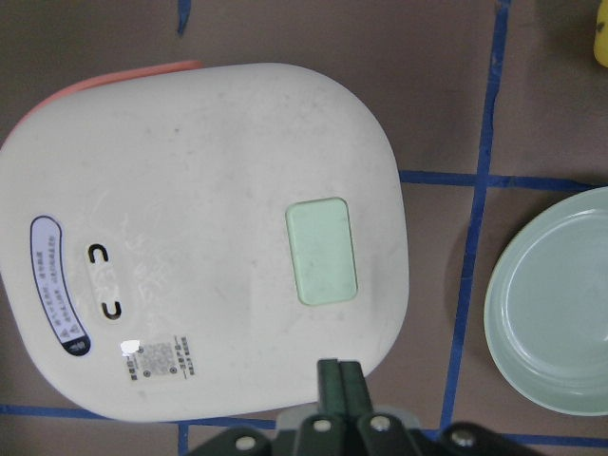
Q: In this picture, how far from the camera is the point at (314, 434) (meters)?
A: 0.110 m
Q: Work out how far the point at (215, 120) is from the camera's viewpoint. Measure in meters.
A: 0.174 m
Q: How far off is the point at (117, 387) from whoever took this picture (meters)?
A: 0.198 m
